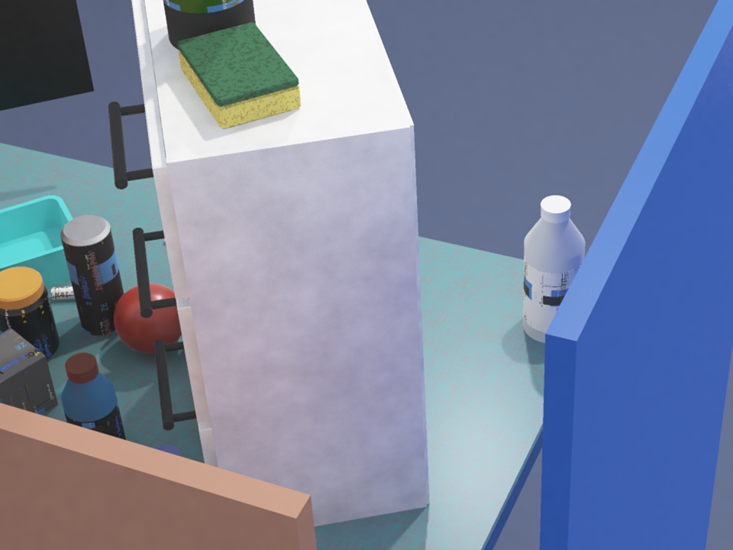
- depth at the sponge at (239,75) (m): 1.17
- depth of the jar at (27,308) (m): 1.56
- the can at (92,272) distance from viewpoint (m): 1.58
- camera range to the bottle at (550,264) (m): 1.52
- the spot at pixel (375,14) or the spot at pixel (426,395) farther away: spot at pixel (375,14)
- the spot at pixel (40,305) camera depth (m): 1.57
